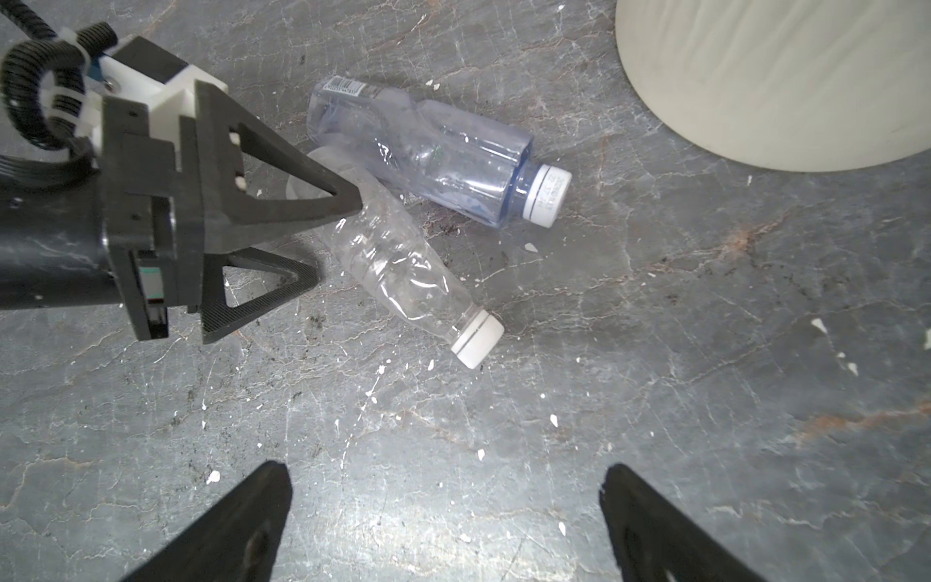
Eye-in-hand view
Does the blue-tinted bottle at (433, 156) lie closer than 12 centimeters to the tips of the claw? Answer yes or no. no
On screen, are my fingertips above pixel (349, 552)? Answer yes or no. yes
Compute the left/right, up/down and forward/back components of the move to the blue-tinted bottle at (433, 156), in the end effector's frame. left: 0.5 centimeters, up: 6.7 centimeters, forward: 14.5 centimeters
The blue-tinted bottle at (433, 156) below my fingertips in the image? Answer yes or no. no
